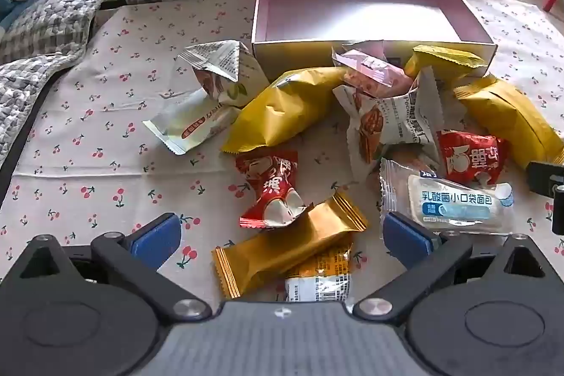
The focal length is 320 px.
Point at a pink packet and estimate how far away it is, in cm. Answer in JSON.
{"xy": [377, 77], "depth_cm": 20.3}
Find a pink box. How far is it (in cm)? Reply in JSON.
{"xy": [311, 8], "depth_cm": 38.7}
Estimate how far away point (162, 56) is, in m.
0.36
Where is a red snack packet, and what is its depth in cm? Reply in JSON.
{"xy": [268, 171], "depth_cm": 22.5}
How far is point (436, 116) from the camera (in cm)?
22.2
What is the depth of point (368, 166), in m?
0.23
